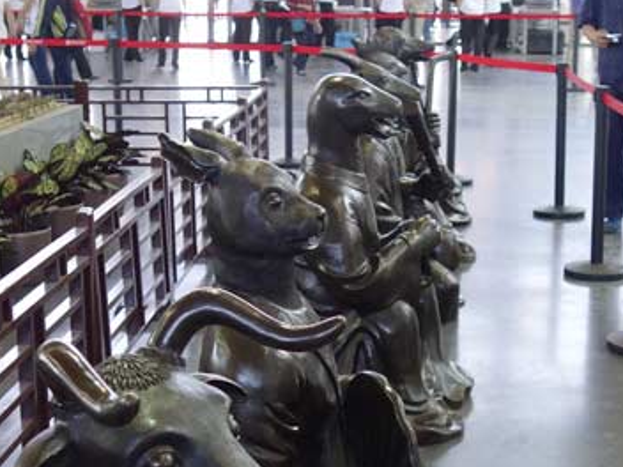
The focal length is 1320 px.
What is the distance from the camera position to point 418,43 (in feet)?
27.1

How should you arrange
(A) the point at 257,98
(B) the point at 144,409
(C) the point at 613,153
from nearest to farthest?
(B) the point at 144,409 → (C) the point at 613,153 → (A) the point at 257,98

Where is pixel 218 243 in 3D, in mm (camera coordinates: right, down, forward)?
(-235, 27, 3420)

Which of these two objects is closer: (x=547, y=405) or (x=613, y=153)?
(x=547, y=405)

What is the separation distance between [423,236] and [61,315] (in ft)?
4.49

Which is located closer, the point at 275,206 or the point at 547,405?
the point at 275,206

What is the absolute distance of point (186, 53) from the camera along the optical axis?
80.7 ft

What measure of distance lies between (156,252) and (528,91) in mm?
11395

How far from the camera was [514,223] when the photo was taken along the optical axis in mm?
9082

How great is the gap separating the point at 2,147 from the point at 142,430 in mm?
7325

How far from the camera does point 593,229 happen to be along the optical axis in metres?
7.55

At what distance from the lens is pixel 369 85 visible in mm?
4530

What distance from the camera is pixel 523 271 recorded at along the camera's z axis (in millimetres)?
7684

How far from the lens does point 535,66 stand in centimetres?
978

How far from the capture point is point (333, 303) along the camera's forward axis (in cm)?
433

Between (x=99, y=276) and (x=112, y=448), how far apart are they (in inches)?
151

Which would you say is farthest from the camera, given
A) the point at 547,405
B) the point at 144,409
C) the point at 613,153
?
the point at 613,153

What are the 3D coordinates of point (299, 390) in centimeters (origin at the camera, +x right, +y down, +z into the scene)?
(-3, 40, 337)

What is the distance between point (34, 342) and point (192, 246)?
315cm

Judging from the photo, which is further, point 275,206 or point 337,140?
point 337,140

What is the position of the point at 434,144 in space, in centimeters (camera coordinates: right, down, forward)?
(59, -43, 636)

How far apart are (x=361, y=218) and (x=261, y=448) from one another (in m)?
1.28

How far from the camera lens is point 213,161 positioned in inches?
135
